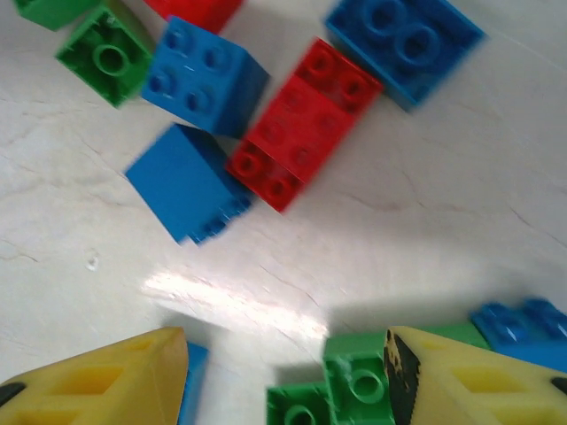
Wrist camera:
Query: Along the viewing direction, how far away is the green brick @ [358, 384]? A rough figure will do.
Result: Approximately 14 cm.
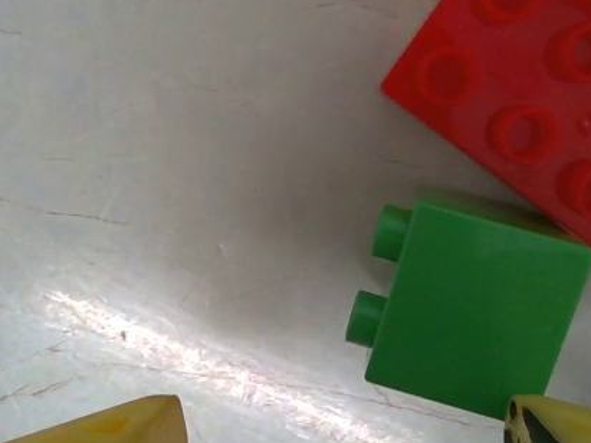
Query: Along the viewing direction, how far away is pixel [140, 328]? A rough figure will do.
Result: Approximately 13 cm.
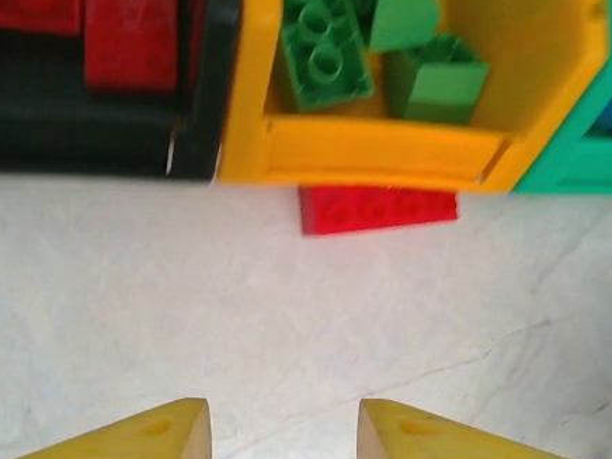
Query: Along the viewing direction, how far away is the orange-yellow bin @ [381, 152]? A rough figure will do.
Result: Approximately 20 cm.
